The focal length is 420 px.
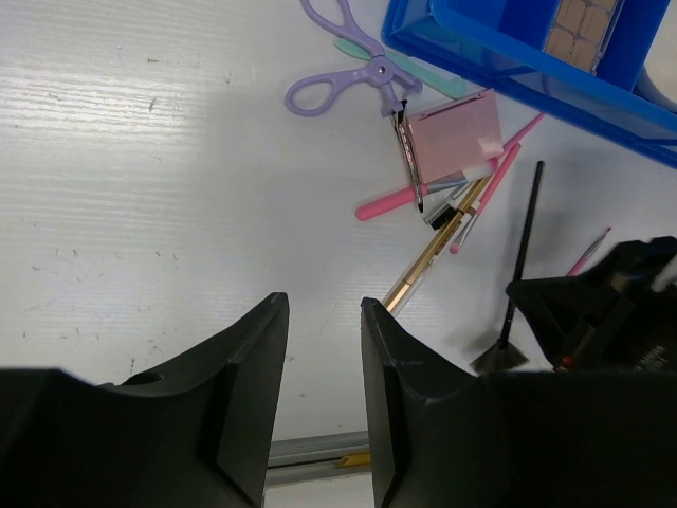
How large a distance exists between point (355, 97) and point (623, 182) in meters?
0.27

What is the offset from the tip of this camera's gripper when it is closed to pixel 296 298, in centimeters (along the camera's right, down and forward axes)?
(-2.7, 1.6, 17.8)

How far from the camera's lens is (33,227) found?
0.26 meters

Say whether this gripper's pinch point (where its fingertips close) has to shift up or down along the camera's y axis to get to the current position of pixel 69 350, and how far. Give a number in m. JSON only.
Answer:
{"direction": "down", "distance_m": 0.049}

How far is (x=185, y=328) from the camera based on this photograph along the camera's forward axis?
310mm

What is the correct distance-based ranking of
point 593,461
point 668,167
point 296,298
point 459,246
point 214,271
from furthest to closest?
point 668,167 → point 459,246 → point 296,298 → point 214,271 → point 593,461

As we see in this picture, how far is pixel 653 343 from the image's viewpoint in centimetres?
22.9

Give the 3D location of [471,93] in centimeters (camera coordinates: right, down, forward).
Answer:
(10.1, -12.5, 31.5)

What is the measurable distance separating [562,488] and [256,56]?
11.43 inches

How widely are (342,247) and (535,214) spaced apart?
0.18 m

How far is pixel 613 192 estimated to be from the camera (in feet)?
1.27

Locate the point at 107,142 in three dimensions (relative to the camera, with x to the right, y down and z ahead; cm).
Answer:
(-14.6, -7.3, 26.0)

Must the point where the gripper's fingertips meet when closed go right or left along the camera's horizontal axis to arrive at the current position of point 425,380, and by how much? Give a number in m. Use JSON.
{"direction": "right", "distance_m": 0.022}

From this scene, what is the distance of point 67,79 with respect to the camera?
0.24m

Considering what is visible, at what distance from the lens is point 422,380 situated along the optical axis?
7.4 cm

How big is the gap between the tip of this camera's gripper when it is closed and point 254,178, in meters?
0.17

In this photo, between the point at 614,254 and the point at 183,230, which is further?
the point at 183,230

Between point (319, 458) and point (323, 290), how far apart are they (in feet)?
0.56

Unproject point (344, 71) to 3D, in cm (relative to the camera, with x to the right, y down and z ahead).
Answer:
(0.4, -12.8, 28.5)

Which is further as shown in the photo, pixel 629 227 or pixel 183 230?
pixel 629 227

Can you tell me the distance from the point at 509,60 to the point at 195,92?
0.20 m

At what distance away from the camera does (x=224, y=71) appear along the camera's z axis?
267mm

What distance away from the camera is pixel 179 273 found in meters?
0.30

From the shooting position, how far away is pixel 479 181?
0.34m

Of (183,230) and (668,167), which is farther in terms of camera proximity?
(668,167)

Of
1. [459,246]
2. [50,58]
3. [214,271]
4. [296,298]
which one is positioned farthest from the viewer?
[459,246]

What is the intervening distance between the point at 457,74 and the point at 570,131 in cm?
12.3
